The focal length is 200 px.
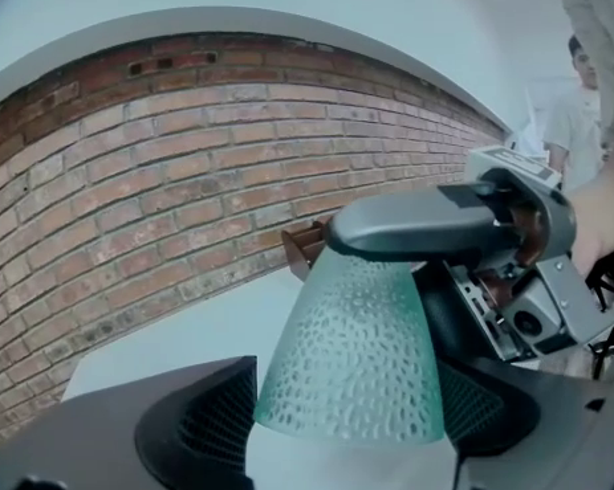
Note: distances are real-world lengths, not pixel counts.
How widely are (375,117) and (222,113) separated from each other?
21.38 inches

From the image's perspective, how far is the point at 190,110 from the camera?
16.94 inches

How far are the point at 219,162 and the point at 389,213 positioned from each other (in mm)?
520

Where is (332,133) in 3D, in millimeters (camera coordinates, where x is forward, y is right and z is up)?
(611, 71, 367)

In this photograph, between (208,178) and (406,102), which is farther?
(406,102)

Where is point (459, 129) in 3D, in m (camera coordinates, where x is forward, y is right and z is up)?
(0.991, 0.960, 0.808)

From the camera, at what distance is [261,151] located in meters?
0.530

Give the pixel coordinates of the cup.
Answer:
(352,355)

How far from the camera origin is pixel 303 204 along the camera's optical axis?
60.8cm

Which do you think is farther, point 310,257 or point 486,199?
point 310,257

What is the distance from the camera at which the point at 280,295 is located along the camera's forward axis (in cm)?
45.1

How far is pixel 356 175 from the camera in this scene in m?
0.679

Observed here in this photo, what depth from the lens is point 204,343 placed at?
0.345m

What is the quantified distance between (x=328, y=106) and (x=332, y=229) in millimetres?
668

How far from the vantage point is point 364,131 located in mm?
664

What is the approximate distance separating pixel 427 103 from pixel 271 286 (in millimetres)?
1134

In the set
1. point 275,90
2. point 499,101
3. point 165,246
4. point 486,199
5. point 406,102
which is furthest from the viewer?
point 499,101

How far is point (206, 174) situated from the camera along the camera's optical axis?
18.84 inches
